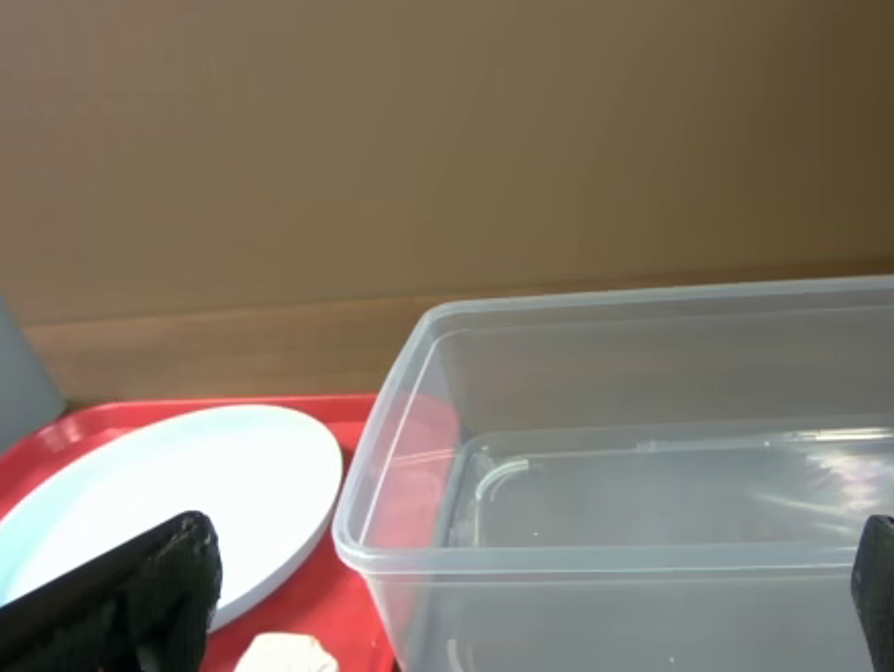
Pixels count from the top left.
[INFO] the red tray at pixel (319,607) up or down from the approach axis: down
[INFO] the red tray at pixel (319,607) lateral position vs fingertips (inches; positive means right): -4.1
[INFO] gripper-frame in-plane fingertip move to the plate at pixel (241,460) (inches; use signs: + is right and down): [-7.1, 7.2]
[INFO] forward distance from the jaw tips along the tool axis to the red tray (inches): 5.9
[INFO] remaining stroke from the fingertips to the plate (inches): 9.9
